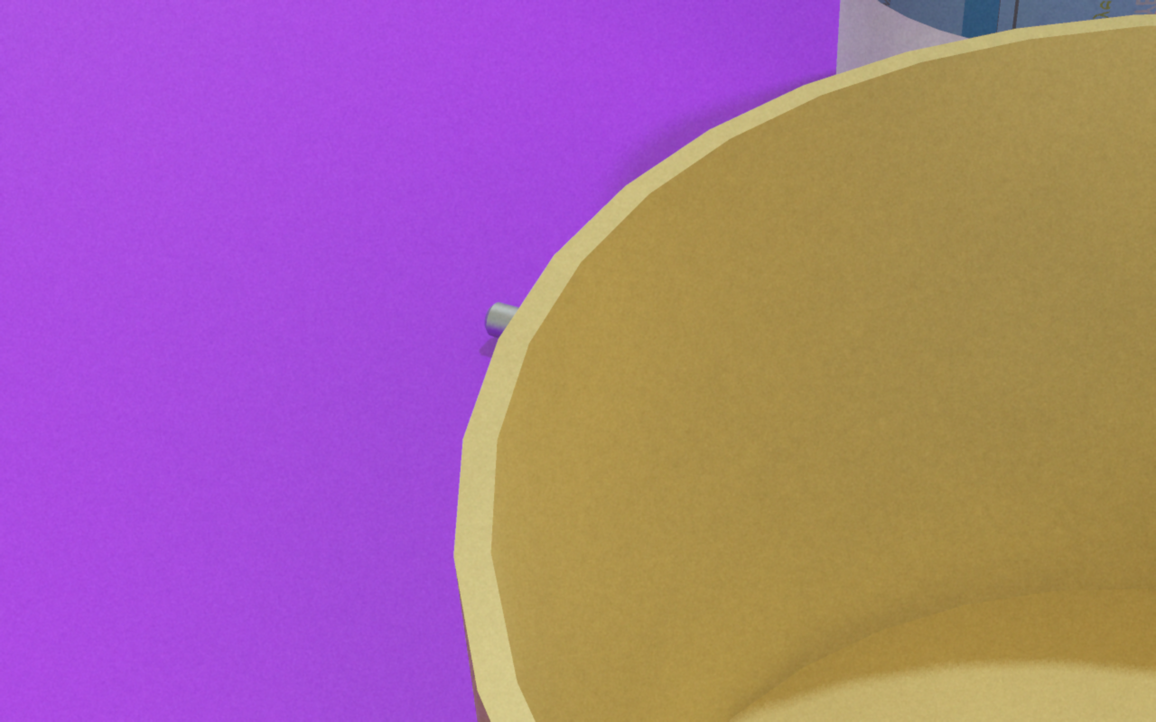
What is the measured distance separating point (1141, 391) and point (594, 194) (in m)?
0.149

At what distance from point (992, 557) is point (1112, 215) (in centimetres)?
5.7

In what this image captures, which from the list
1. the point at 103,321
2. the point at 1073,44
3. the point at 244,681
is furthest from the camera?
the point at 103,321

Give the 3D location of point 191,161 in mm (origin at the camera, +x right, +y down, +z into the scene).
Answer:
(-83, -43, 385)

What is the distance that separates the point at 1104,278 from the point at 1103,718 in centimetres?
6.1

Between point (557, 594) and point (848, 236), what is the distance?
0.060 meters

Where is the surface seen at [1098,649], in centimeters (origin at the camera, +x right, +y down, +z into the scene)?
(7.5, 4.1, 25.6)

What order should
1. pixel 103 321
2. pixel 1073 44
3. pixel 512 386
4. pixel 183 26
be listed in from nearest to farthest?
pixel 512 386, pixel 1073 44, pixel 103 321, pixel 183 26

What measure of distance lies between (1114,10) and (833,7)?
0.398ft

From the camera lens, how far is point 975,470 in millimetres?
249

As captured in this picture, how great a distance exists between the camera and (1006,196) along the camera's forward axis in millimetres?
224

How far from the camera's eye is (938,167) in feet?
0.713

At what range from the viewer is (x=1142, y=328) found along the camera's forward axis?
23.8 cm

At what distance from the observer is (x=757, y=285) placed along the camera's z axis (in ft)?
0.688

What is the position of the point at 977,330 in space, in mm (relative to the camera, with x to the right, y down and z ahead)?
(52, -4, 235)

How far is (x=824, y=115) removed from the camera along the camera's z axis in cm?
20.4

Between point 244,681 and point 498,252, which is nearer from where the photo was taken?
point 244,681

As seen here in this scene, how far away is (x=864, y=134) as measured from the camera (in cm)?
20.9

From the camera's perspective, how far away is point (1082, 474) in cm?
25.3

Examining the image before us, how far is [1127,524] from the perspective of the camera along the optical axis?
258 mm

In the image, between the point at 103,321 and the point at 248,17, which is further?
the point at 248,17

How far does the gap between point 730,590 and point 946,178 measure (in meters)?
0.060

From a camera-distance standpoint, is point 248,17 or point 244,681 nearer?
point 244,681
